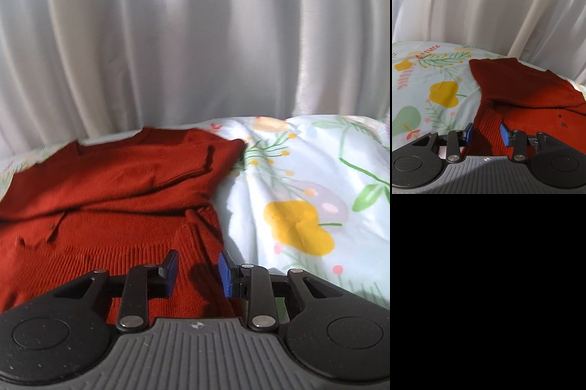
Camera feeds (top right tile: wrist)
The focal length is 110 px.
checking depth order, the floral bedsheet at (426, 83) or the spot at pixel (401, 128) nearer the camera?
That would be the spot at pixel (401, 128).

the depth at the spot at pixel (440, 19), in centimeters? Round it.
That's 34 centimeters.

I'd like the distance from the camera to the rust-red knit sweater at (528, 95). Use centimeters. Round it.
26 centimeters from the camera.

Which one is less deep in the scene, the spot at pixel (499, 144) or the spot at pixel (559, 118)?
The spot at pixel (499, 144) is in front.

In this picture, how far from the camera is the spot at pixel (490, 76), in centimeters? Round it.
The spot at pixel (490, 76) sits about 27 centimeters away.

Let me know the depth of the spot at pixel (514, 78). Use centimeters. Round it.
29 centimeters.

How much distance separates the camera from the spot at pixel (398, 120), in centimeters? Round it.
16 centimeters, roughly.

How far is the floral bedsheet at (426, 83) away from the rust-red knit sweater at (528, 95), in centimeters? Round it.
About 24 centimeters, straight-line.

